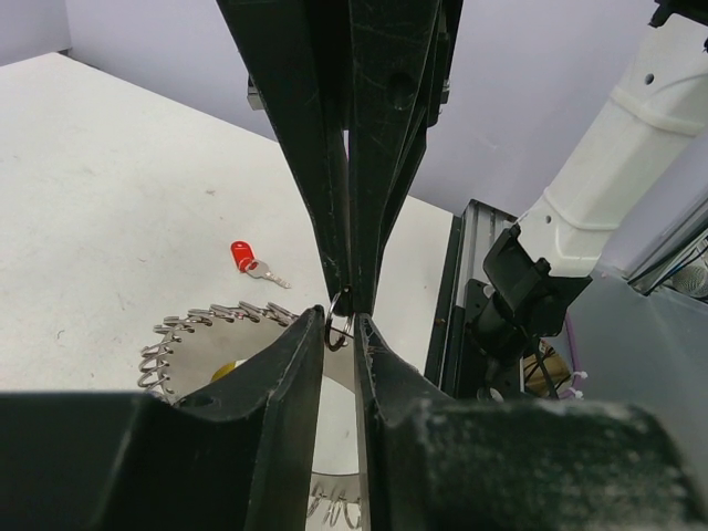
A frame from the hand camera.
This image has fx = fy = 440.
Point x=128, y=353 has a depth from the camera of 37.2 centimeters.
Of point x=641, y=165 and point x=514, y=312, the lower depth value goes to point x=641, y=165.
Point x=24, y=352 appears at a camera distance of 34.7 centimeters.
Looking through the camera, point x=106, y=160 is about 54.5 centimeters away.
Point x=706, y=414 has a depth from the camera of 52.0 centimeters.
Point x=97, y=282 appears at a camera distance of 41.4 centimeters.
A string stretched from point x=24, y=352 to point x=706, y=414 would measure 72.2 centimeters.
